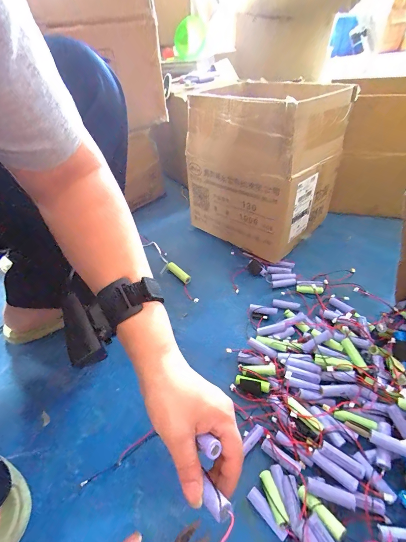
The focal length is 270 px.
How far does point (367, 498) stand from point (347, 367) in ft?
0.467

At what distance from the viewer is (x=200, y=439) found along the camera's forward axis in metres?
0.215

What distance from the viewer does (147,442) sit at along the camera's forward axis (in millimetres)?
359

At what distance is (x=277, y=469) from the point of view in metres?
0.314

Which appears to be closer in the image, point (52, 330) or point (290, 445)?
point (290, 445)

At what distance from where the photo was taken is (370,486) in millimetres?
295

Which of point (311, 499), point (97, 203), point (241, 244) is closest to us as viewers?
point (97, 203)

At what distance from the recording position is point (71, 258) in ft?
0.888

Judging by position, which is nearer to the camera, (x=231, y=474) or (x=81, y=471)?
(x=231, y=474)

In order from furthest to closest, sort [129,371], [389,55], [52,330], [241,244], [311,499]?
1. [389,55]
2. [241,244]
3. [52,330]
4. [129,371]
5. [311,499]

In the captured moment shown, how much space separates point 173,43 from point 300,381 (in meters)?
1.271

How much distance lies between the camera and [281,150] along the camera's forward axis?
44.4 centimetres

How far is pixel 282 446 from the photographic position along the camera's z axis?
333 millimetres

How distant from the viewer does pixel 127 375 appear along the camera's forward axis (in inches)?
17.04

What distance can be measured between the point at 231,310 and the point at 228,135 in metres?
0.345

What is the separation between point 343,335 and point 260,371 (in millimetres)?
143

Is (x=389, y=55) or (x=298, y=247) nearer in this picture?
(x=298, y=247)

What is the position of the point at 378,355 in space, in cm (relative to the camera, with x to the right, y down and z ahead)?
(25.4, 12.3, 38.5)

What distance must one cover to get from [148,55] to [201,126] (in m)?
0.159

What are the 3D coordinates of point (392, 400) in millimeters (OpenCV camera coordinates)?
(242, 165, 339)

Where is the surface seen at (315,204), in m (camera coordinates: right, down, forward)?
(0.248, -0.146, 0.583)

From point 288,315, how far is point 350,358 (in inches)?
4.64

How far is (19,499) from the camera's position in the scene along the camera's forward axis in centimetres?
31.2
